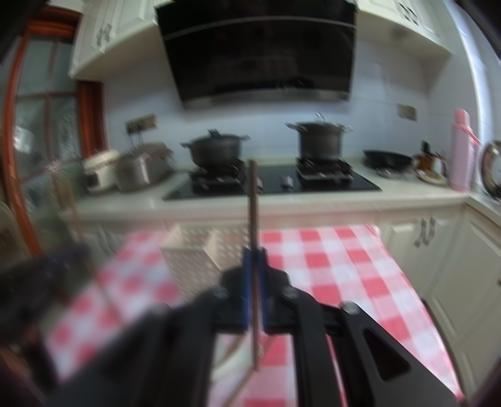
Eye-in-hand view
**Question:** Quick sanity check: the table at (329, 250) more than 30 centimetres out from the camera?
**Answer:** yes

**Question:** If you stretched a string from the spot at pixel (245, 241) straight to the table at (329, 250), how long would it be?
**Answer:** roughly 25 centimetres

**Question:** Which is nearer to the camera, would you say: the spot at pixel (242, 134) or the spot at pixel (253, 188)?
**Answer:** the spot at pixel (253, 188)

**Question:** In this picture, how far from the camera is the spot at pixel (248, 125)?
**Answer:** roughly 104 centimetres

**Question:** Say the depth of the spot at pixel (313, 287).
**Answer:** roughly 36 centimetres

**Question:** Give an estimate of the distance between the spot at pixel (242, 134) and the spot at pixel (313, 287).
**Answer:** roughly 93 centimetres

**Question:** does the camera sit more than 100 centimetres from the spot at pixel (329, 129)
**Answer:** no

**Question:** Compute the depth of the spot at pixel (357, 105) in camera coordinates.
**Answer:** roughly 92 centimetres

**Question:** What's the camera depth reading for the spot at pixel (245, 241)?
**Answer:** roughly 36 centimetres

